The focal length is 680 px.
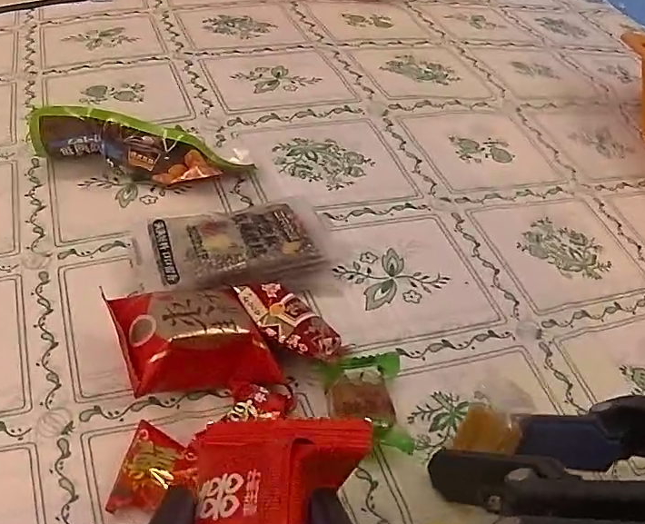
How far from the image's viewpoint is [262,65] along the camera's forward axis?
0.427 metres

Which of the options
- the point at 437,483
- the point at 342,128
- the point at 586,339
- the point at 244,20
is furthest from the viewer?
the point at 244,20

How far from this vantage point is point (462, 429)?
0.234 metres

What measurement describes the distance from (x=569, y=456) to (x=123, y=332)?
0.156 metres

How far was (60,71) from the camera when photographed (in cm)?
40.0

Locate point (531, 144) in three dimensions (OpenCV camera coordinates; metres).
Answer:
(0.130, -0.074, 0.405)

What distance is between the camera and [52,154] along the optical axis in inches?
12.59

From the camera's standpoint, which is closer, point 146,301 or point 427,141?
point 146,301

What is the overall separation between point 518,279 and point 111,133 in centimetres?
20.6

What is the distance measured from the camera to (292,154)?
36.1 centimetres

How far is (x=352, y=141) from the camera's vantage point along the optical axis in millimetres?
379

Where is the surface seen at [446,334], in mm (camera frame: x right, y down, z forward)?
(53, 30, 283)

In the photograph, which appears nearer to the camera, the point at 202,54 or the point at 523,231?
the point at 523,231

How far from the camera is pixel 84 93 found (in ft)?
1.248

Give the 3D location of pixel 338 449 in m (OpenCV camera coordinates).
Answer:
(0.004, 0.041, 0.147)

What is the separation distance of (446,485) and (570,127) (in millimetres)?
301

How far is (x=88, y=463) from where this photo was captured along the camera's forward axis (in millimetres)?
215

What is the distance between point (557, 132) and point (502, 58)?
0.093 m

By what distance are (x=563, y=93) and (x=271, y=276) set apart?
306 millimetres

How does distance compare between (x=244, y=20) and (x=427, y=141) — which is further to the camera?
(x=244, y=20)

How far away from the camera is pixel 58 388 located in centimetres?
23.6

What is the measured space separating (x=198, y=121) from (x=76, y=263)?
0.405ft

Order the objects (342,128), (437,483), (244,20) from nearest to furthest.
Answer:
(437,483), (342,128), (244,20)
